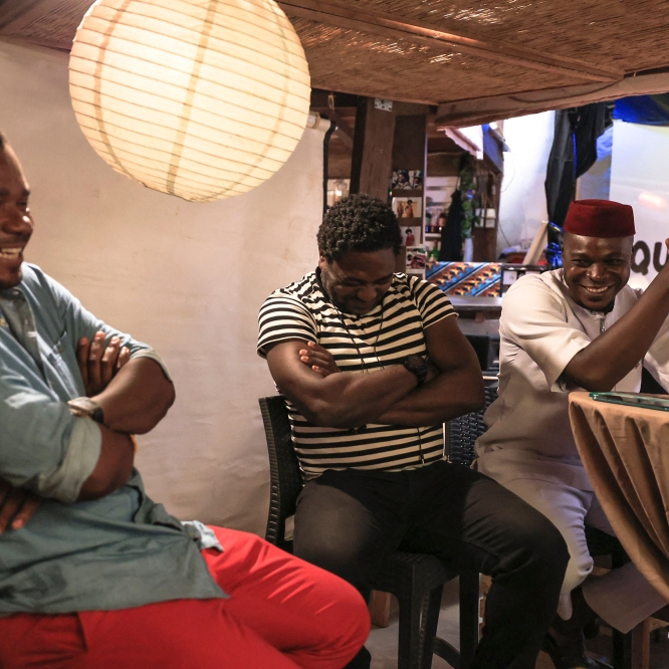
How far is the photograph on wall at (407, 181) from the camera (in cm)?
428.9
